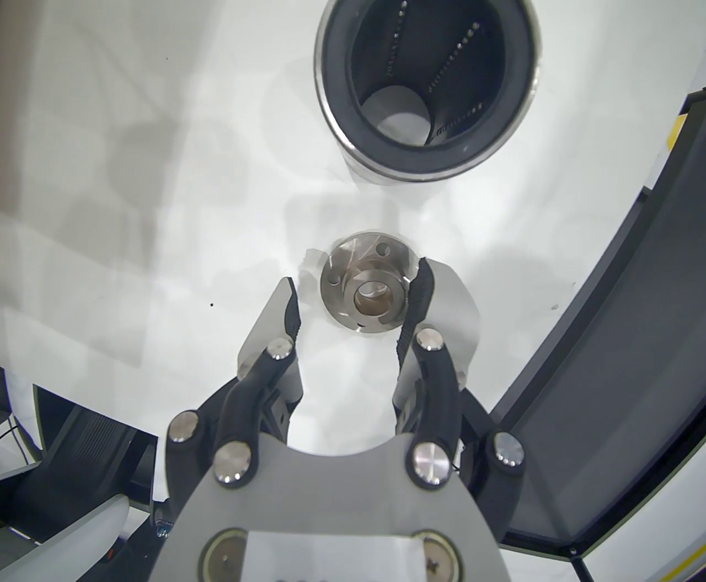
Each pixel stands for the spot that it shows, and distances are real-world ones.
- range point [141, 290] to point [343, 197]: 13.7 cm
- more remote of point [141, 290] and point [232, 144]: Point [141, 290]
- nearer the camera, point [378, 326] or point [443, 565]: Point [443, 565]
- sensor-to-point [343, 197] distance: 13.3 cm
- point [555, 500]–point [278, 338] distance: 69.3 cm
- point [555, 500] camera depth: 45.7 cm
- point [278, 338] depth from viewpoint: 9.2 cm
